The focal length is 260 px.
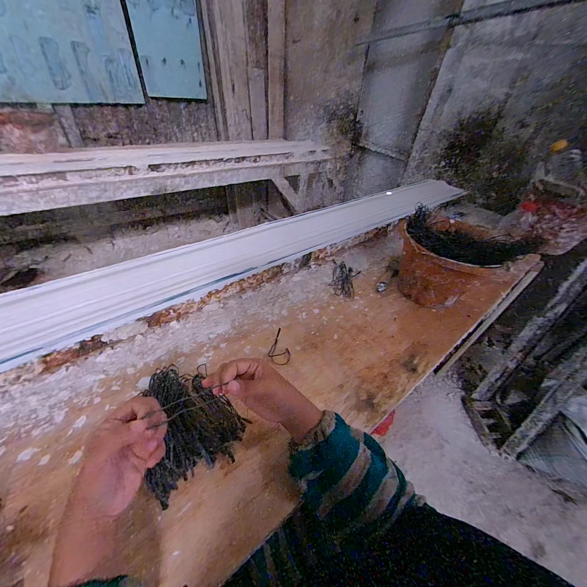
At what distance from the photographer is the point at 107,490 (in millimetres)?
246

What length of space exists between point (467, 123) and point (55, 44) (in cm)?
223.0

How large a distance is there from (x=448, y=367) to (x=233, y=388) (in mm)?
1518

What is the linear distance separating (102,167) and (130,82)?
102.7cm

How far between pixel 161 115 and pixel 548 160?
230.9 cm

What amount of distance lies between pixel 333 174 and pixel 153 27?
149.4 centimetres

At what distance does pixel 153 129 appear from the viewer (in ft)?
6.348

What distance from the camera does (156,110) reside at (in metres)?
1.870

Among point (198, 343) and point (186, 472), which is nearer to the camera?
point (186, 472)

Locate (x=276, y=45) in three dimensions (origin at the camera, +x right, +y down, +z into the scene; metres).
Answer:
(-0.133, -1.885, 1.951)

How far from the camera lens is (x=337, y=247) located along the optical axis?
78.7 cm

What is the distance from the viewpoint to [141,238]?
2.168m

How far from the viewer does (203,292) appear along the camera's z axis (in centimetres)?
54.4

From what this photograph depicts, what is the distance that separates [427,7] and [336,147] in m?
0.874

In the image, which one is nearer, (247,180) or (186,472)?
(186,472)

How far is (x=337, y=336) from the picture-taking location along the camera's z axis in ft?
1.850

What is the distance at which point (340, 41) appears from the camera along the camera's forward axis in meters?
1.668

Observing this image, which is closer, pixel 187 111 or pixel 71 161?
pixel 71 161

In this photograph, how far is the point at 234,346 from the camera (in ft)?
1.679

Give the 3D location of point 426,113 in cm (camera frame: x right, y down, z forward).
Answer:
(73.0, -98.8, 140.6)

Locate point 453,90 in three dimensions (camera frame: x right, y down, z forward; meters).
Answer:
(0.818, -1.034, 1.310)

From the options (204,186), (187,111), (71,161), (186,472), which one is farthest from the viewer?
(187,111)

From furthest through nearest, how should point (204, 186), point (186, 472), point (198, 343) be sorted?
point (204, 186), point (198, 343), point (186, 472)
